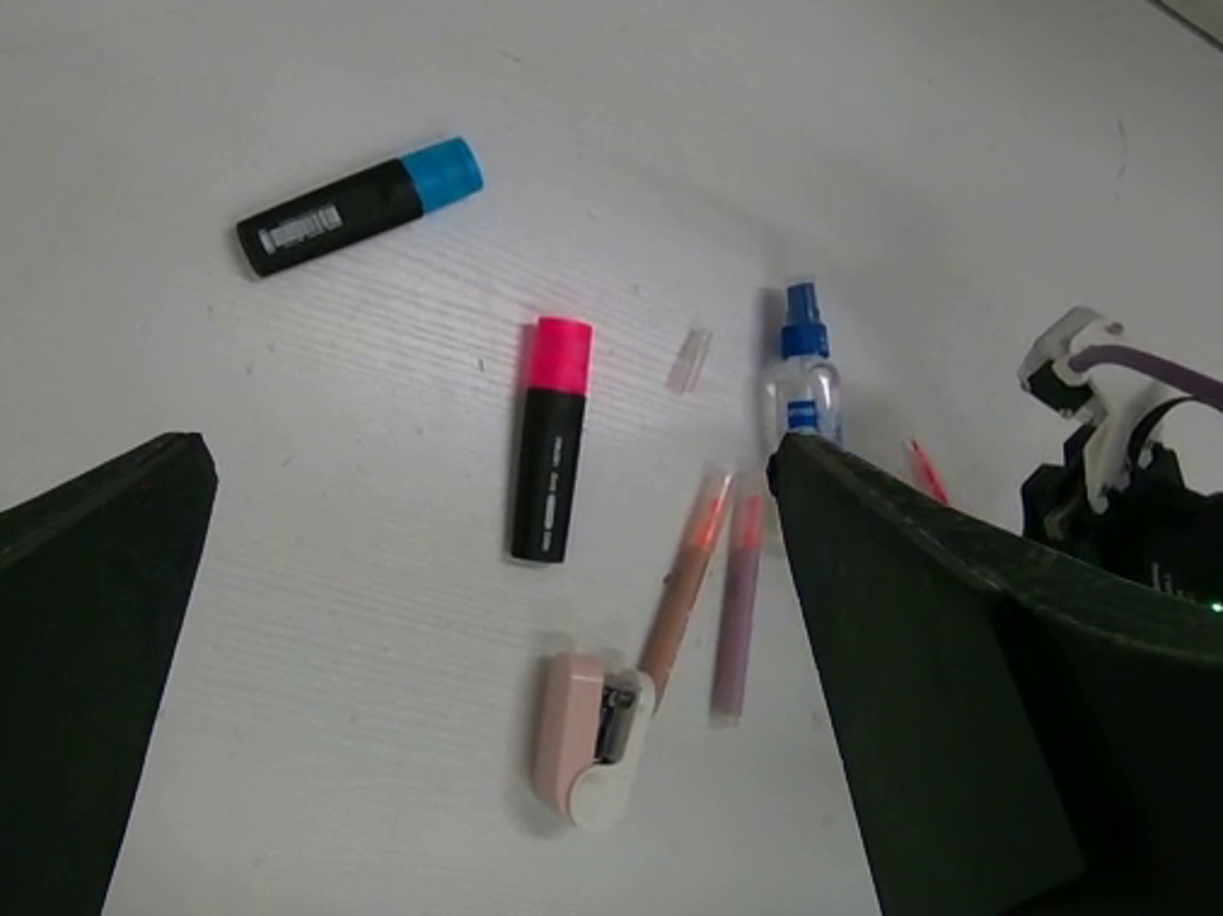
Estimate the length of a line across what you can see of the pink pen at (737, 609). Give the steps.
Real size ≈ 11.4 cm
Endpoints: (725, 718), (753, 473)
Apparent size = √((753 - 725)² + (718 - 473)²) = 247 px
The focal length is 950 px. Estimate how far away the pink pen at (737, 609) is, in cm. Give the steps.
Distance from the camera = focal length × real size / apparent size = 950 × 11.4 / 247 = 43.8 cm
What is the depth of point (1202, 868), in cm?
6.1
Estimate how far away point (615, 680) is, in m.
0.406
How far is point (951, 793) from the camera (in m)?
0.090
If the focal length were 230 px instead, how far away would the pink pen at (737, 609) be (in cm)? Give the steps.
Distance from the camera = focal length × real size / apparent size = 230 × 11.4 / 247 = 10.6 cm
